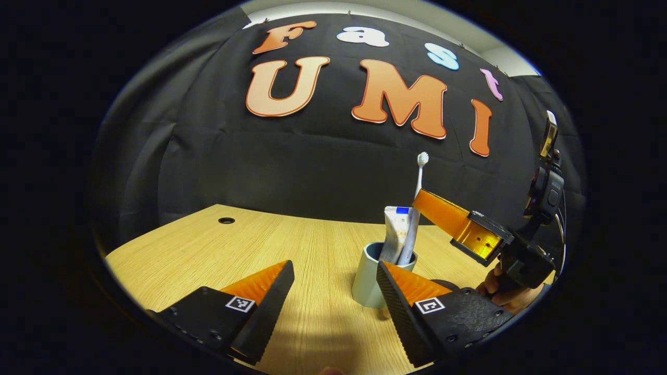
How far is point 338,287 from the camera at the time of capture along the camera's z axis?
0.278m

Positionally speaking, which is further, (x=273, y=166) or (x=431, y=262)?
(x=273, y=166)

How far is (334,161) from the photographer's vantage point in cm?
57.9

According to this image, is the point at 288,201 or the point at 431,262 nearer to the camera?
the point at 431,262

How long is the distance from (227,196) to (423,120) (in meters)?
0.870

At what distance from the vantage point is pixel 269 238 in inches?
17.30

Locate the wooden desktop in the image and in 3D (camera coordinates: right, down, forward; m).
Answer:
(209,250), at (-0.304, 0.161, 0.301)

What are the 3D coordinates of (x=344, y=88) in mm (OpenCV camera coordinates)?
(41, -434, 501)

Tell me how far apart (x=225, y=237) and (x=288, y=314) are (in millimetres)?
313

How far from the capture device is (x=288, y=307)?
0.206 m

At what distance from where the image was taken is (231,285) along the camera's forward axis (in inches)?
3.47

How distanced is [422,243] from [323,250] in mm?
347

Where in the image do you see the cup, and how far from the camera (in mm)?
(368, 284), 221 mm

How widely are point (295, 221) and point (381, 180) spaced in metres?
0.363

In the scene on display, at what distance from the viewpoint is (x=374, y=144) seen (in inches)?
22.25

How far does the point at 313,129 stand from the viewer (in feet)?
1.793

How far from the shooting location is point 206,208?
0.604m

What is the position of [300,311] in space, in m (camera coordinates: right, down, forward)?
(-0.053, 0.220, 0.201)
